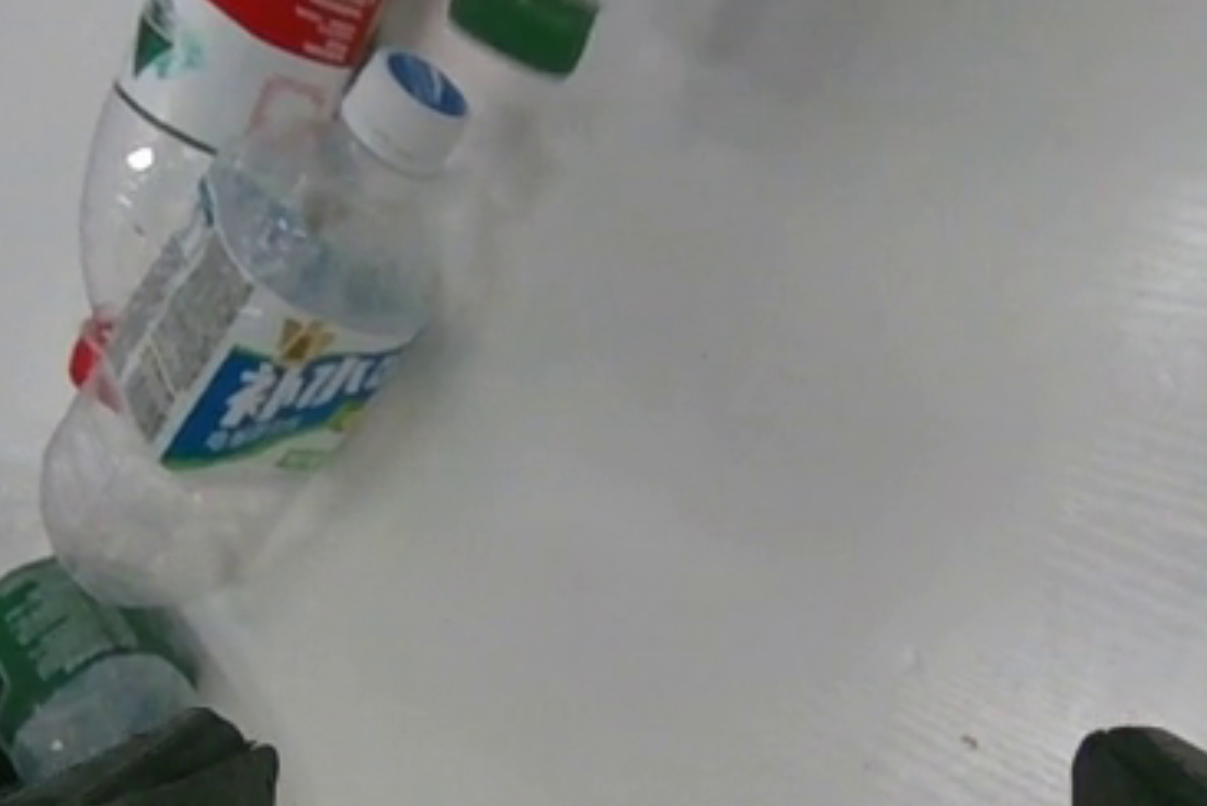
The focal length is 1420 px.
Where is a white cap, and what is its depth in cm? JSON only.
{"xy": [406, 110], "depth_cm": 37.1}
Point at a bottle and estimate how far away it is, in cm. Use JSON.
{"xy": [268, 324], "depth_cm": 38.6}
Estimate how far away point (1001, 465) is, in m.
0.311
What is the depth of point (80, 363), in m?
0.464
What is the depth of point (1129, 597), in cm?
29.3
